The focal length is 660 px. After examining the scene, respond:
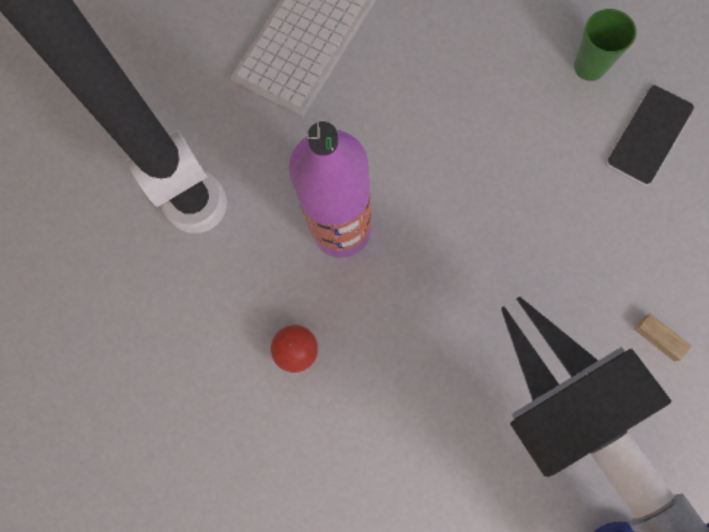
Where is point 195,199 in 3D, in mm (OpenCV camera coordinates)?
(-217, -90, 895)

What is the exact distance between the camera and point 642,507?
617 mm

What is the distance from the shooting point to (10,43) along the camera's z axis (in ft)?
3.449

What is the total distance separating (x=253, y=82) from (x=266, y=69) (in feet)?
0.098

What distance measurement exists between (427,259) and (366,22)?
389 mm

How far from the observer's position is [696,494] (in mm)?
850

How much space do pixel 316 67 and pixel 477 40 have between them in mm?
249

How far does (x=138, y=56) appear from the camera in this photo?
1.036 m

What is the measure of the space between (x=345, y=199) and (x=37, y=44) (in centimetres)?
32.7

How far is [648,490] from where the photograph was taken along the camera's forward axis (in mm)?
617

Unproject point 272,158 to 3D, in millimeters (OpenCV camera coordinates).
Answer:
(-122, -160, 985)

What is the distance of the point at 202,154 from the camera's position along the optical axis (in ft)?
3.252

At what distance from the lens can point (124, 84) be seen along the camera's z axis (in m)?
0.651

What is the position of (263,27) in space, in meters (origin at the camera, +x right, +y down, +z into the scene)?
(-0.140, -0.369, 1.023)

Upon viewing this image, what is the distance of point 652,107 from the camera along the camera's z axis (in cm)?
97.0

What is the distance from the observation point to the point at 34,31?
53.5cm
